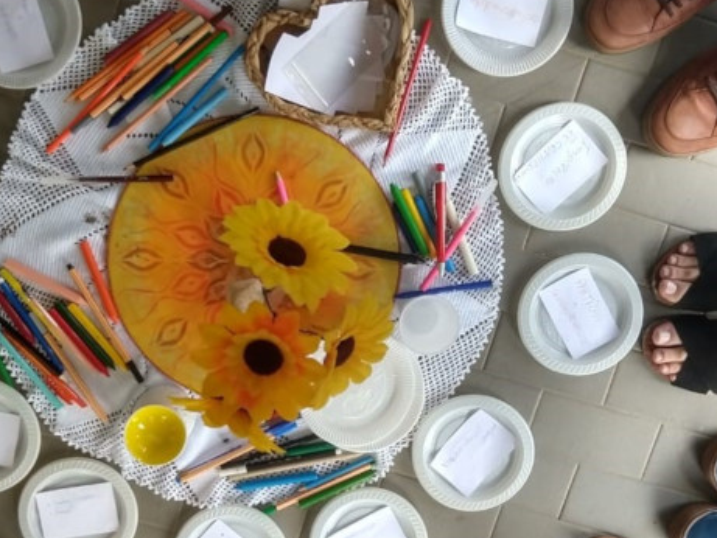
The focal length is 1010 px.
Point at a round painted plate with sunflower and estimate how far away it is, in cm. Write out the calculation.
Location: (206, 268)
Opposite edges: (112, 286), (374, 178)
Span in pixels = sqrt((374 - 112)**2 + (286 - 178)**2) = 283 px
True span ~ 32.3 cm
Distance from the camera = focal length * true span / span in pixels = 1010 * 32.3 / 283 = 115.3 cm
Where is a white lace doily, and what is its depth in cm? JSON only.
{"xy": [89, 213], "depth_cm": 115.8}
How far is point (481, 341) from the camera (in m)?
1.191
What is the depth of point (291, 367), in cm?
84.8
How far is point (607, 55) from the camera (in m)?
1.221
